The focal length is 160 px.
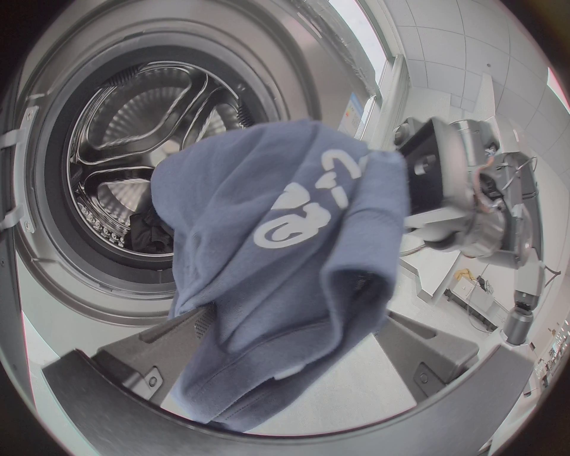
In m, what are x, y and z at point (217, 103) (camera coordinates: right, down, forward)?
(-0.189, -0.338, 0.328)

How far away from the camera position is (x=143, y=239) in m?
0.234

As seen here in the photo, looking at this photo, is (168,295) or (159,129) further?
(159,129)

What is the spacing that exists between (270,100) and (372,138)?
1947 mm

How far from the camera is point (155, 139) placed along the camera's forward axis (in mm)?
263

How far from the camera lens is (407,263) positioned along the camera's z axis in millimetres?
1919

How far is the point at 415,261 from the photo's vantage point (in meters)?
1.855

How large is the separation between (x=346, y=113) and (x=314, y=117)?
8.5 centimetres

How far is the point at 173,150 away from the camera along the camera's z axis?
30.1 centimetres

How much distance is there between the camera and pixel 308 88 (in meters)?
0.166

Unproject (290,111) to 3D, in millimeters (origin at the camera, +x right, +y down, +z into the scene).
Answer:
(6, -155, 176)

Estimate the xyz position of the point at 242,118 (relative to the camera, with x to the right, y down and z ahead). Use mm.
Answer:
(-63, -158, 190)

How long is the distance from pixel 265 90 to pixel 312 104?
0.079 metres

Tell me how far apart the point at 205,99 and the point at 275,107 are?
0.307 meters

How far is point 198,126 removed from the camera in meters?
0.321

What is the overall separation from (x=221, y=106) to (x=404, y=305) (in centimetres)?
168.4

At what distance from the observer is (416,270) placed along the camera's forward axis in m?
1.760

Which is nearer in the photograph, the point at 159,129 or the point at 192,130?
the point at 159,129

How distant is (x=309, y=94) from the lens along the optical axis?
0.173 m

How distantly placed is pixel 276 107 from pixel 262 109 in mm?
22

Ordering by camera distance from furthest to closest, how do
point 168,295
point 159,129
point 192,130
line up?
point 192,130 → point 159,129 → point 168,295

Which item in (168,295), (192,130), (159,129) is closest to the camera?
(168,295)
